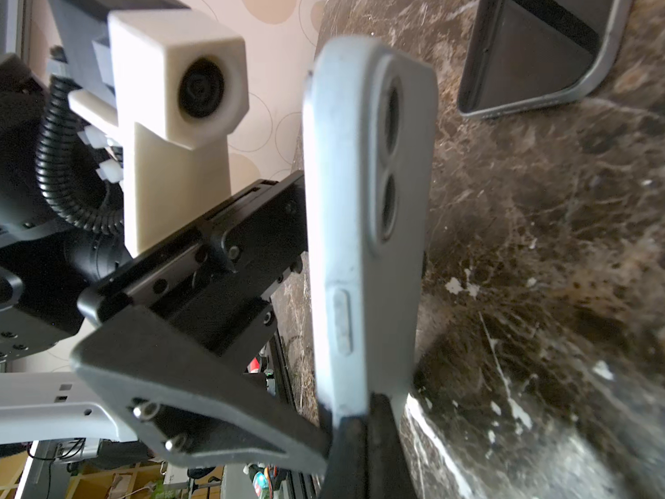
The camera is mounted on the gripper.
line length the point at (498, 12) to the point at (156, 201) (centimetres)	16.7
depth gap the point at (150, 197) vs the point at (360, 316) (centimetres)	4.9
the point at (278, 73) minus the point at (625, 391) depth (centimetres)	51.7
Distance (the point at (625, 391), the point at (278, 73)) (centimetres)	65.5
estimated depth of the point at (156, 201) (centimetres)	12.4
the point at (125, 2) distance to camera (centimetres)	8.9
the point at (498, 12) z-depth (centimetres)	12.8
